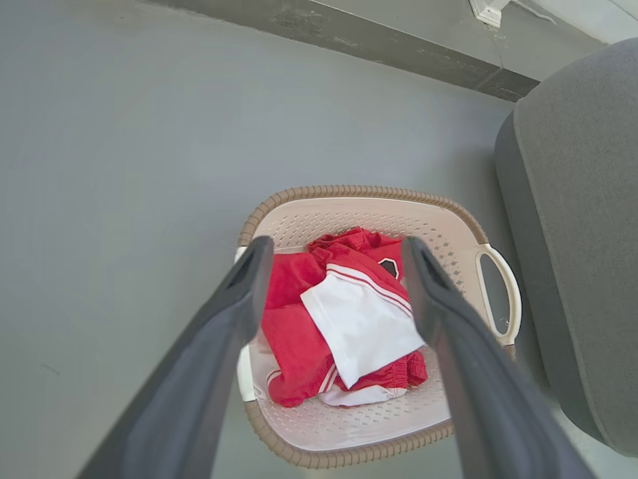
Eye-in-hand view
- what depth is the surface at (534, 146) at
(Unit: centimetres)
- I'd say 45.1 cm.
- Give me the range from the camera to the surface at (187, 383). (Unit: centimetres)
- It's about 6.4 cm away.
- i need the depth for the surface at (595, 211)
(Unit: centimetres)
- It's about 38.2 cm away.
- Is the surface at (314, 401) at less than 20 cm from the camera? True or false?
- False
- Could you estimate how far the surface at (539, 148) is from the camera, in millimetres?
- Around 444 mm.
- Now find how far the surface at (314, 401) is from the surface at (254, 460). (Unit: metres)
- 0.079 m or so.
